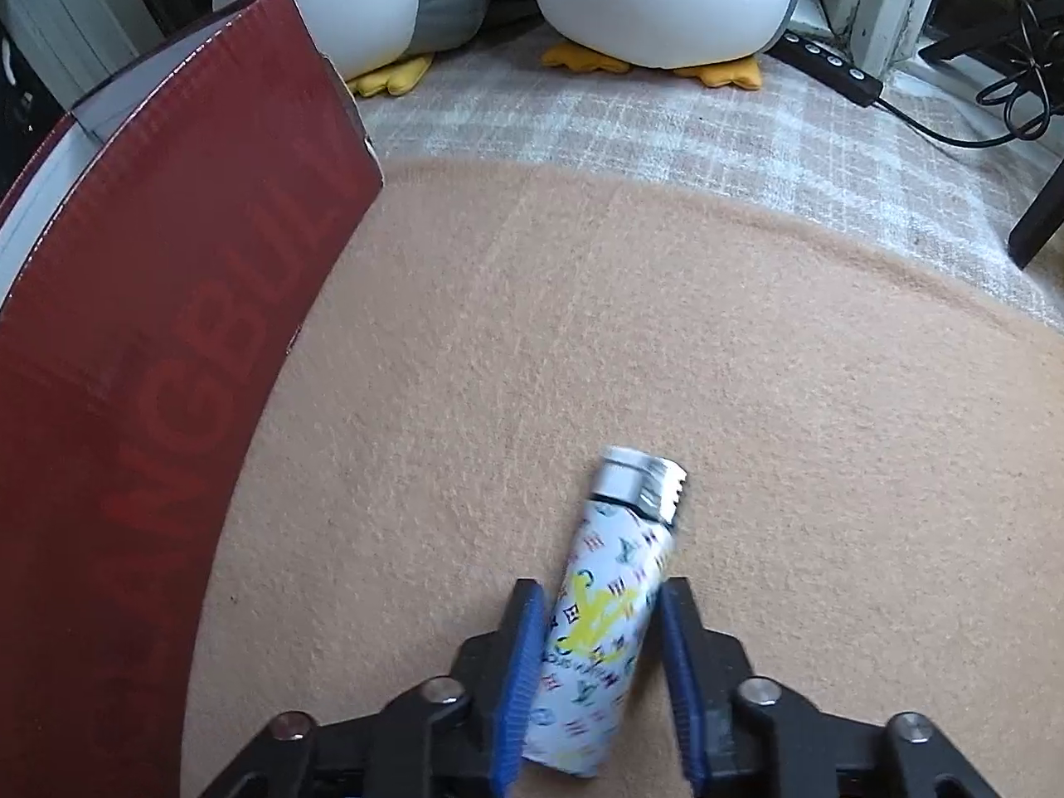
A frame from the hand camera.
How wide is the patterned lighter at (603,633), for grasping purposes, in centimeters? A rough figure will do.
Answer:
2
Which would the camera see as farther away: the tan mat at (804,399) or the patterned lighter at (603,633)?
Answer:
tan mat
